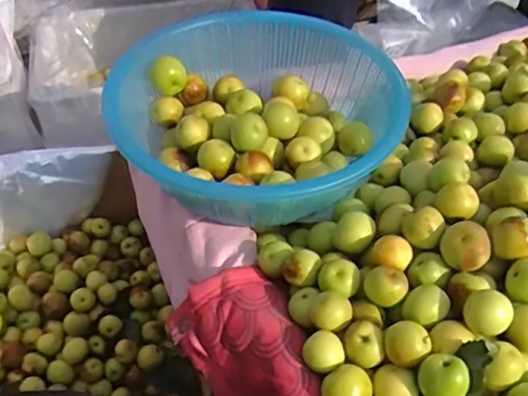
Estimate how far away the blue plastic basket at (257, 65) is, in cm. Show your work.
Endpoints: (101, 115), (410, 115)
Actual size ≈ 30.2 cm
Size in pixels = 410 - 101 = 309 px
Focal length ≈ 580 px
Distance from the camera = focal length * actual size / size in pixels = 580 * 30.2 / 309 = 56.7 cm
